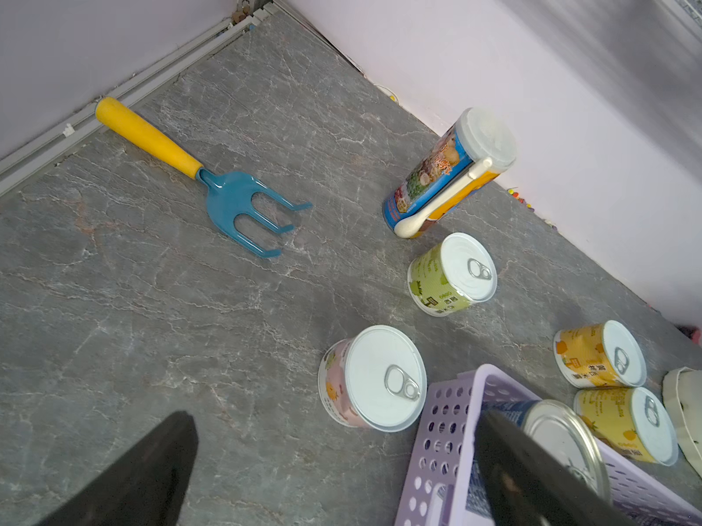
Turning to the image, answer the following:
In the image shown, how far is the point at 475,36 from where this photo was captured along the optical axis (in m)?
0.43

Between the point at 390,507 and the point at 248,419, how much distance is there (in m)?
0.15

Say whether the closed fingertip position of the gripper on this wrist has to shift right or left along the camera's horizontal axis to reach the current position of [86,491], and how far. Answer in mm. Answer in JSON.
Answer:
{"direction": "left", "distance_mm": 52}

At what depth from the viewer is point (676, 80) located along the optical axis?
398 mm

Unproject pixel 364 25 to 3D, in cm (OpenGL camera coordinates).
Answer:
(1.9, 34.8, -46.0)

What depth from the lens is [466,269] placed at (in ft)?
1.08

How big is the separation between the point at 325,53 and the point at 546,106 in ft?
1.12

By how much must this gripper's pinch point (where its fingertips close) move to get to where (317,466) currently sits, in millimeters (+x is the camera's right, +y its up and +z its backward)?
(-22, -113, -156)

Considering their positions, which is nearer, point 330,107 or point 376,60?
point 330,107

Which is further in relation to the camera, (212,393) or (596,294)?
(596,294)

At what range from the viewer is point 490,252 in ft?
1.49

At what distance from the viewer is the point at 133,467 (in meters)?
0.07

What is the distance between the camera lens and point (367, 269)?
34.8cm

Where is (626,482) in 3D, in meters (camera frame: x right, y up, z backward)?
(0.274, -0.206, -0.317)

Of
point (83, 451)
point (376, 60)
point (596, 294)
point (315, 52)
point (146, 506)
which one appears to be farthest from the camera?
point (596, 294)

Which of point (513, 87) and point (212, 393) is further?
point (513, 87)

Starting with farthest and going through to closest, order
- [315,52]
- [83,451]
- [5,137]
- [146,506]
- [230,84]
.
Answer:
[315,52]
[230,84]
[5,137]
[83,451]
[146,506]

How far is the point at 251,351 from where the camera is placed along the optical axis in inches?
10.26

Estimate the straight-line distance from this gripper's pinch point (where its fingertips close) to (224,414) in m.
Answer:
0.18

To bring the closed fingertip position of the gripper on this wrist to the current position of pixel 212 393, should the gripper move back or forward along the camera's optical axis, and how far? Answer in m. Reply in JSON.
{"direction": "forward", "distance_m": 0.141}

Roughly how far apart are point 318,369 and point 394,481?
11.7 cm

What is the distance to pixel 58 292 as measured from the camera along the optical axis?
21.3 centimetres

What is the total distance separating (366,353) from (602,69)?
474mm

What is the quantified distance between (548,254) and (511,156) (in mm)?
305

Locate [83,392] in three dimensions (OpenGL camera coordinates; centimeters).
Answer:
(-19.4, -8.8, -20.1)

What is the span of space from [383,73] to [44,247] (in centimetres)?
49.8

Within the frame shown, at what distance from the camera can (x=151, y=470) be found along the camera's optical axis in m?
0.07
